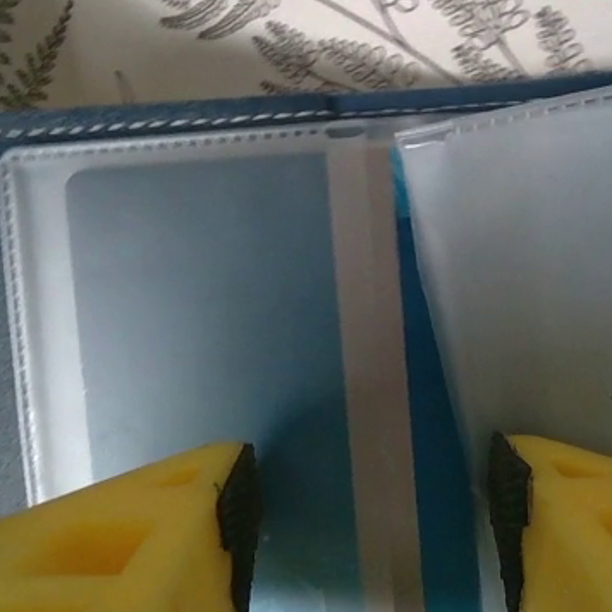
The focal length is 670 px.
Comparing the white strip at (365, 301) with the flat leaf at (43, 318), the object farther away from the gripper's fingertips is the flat leaf.
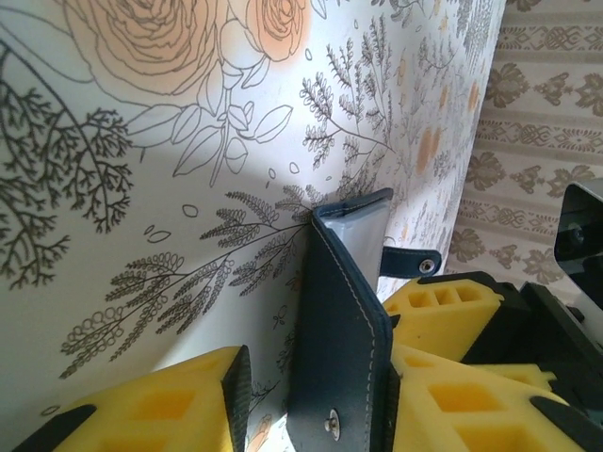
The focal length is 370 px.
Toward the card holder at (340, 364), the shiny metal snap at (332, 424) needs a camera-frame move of 0.2 cm to the right, 2.1 cm up and 0.7 cm back.
